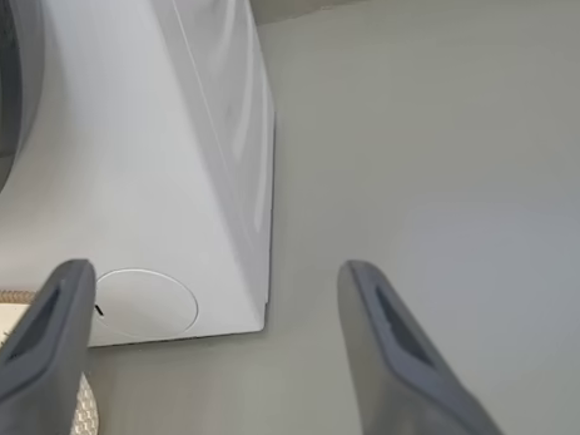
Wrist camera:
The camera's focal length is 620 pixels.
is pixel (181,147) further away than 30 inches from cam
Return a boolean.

False

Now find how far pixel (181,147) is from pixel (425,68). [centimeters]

54.2 centimeters.

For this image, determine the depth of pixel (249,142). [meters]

0.599 meters.

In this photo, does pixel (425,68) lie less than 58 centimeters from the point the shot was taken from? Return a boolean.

False

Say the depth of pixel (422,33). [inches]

36.9 inches.

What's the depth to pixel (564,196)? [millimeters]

642 millimeters.

